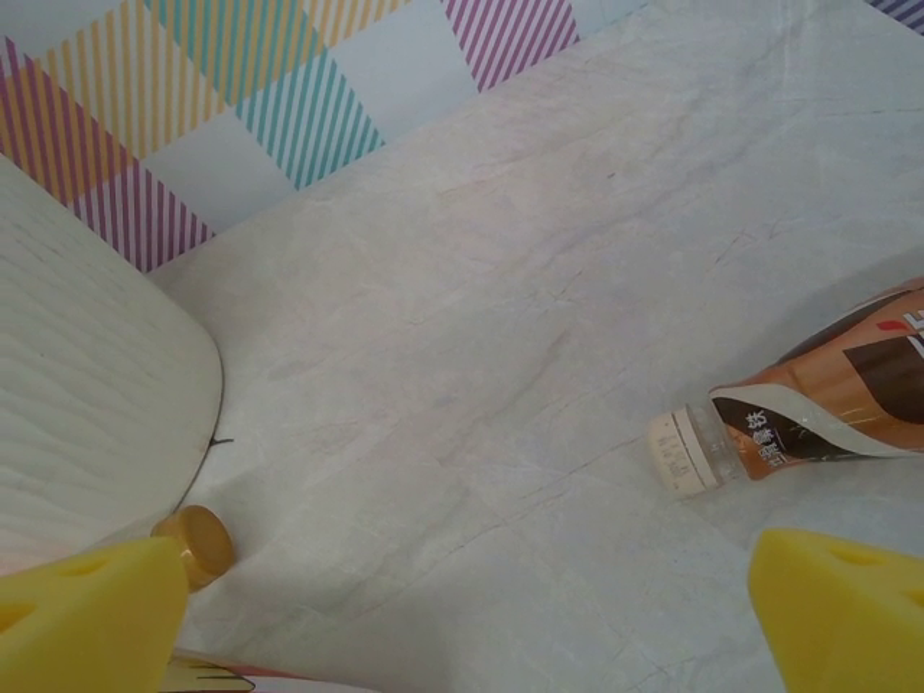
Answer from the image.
Please say whether the gold cap seen at 195,539 appears left or right of the white cap seen at 686,452 in the photo.
=> Left.
The gold cap seen at 195,539 stays where it is. Does the brown-labelled bottle need to move up or down in the image to get there?
=> Down.
Is the gripper located right or left of the brown-labelled bottle in the camera view?
=> Left.
To be at the gold cap seen at 195,539, must the brown-labelled bottle go farther from the camera or closer to it?
=> Farther.
